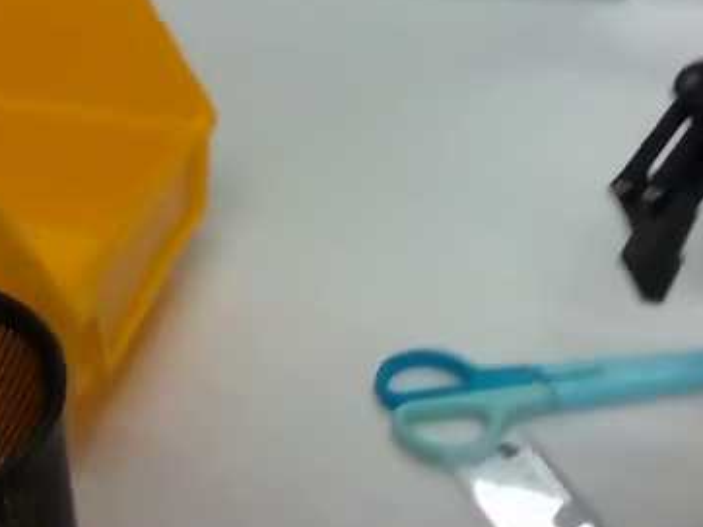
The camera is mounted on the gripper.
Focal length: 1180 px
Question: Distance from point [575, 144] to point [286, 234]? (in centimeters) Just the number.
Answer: 15.8

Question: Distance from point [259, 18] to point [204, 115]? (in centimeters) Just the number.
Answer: 26.3

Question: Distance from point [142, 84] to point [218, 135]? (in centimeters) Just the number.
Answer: 12.5

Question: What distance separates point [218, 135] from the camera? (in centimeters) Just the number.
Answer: 55.8

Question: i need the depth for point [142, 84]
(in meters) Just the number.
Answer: 0.434

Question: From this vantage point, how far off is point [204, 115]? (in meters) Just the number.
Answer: 0.435

